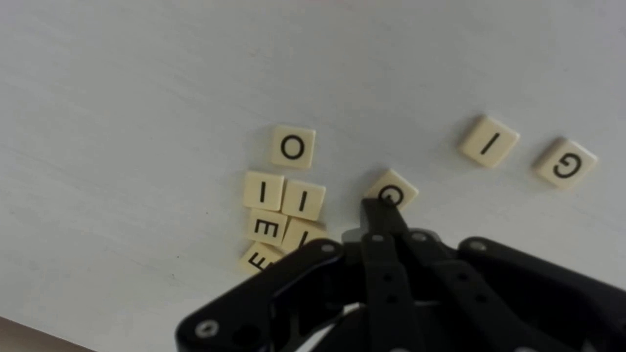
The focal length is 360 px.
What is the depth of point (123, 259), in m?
0.196
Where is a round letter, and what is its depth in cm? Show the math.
Location: (395, 191)
Edge pixels: (375, 181), (405, 205)
Span in pixels = √((405 - 375)² + (205 - 181)²) = 38 px
Physical span ≈ 1.9 cm
Distance from the camera = focal length × physical span / span in pixels = 360 × 1.9 / 38 = 18.0 cm
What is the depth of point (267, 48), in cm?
14.8
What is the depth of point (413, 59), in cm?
14.7
